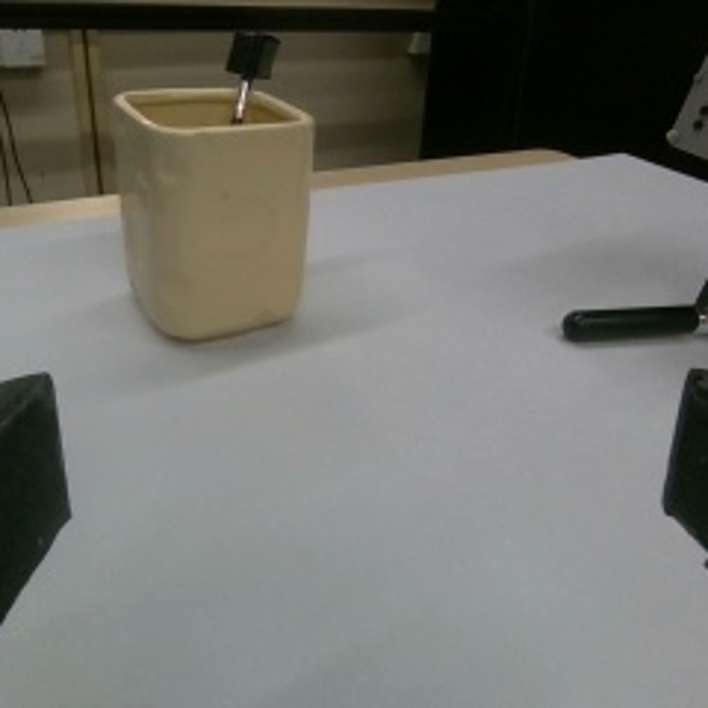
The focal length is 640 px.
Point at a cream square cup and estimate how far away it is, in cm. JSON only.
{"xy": [210, 172], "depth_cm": 28.0}
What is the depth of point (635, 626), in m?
0.206
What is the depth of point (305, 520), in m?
0.236
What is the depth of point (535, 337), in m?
0.358
